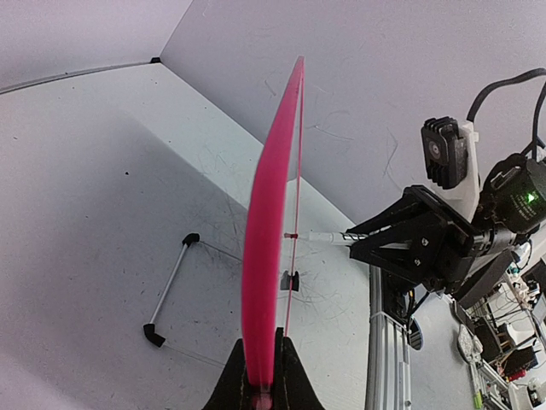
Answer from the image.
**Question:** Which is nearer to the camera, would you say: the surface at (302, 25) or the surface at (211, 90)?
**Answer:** surface at (302, 25)

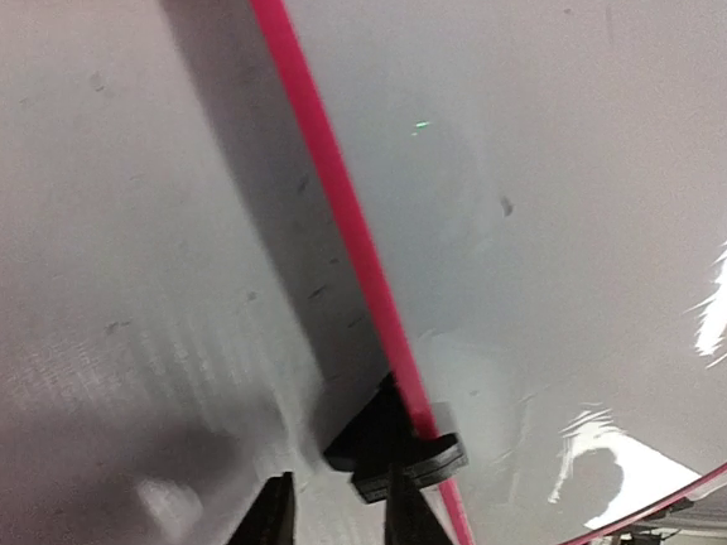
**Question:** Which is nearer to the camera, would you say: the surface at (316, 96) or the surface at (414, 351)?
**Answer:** surface at (316, 96)

